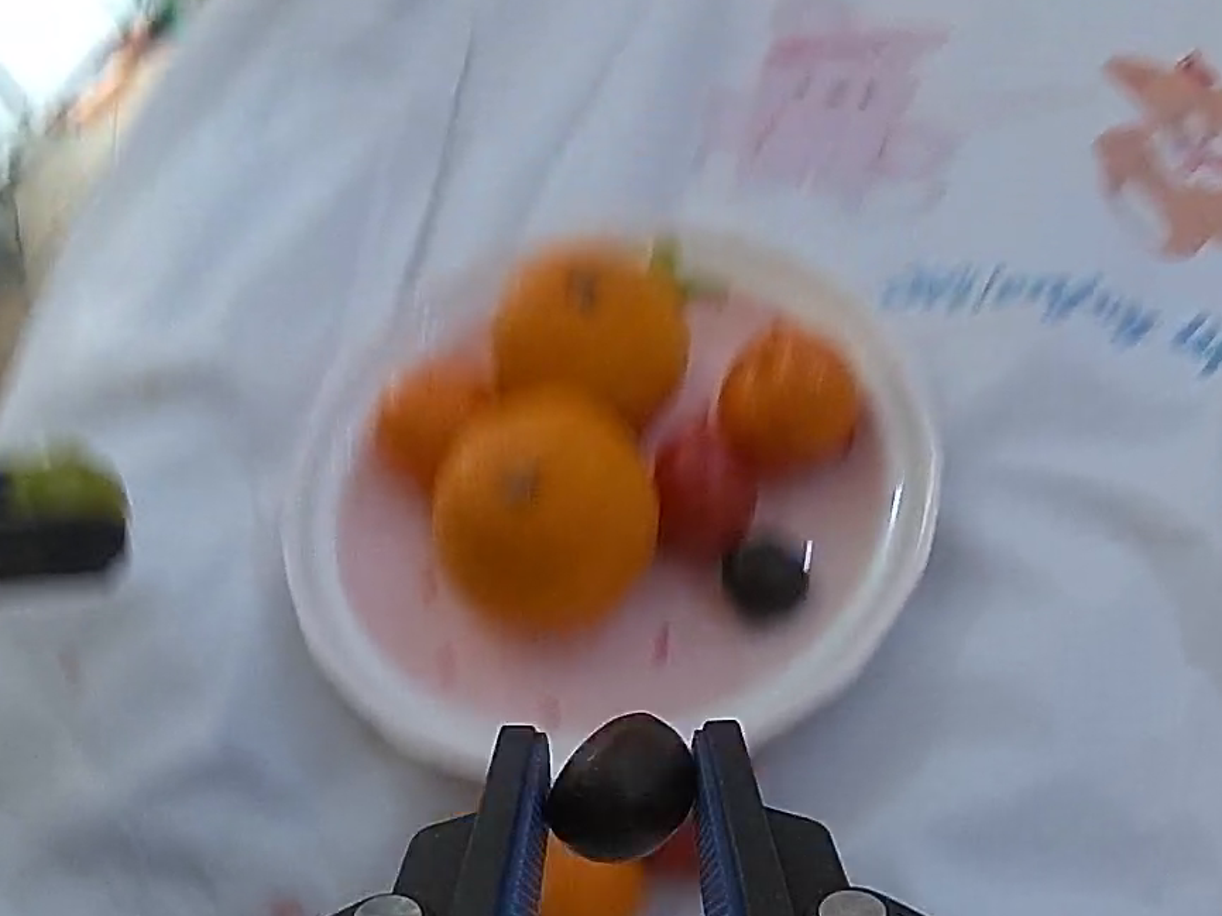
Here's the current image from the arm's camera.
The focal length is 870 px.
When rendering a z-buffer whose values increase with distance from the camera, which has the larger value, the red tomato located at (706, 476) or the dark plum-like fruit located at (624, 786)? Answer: The red tomato.
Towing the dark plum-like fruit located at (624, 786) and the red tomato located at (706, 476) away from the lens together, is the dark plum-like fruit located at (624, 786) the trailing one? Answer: Yes.
